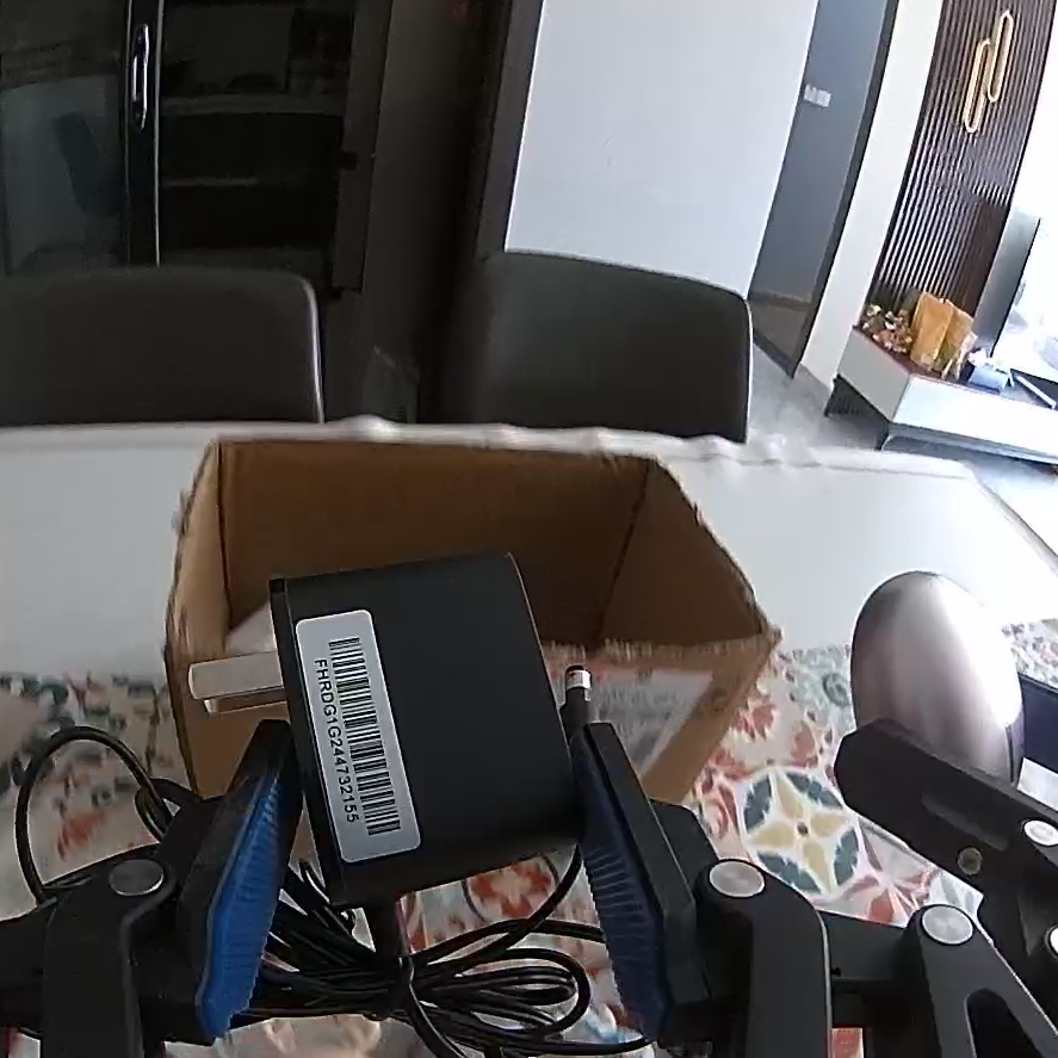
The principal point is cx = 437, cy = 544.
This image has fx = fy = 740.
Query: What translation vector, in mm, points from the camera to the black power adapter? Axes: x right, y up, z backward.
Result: [-1, -24, -109]
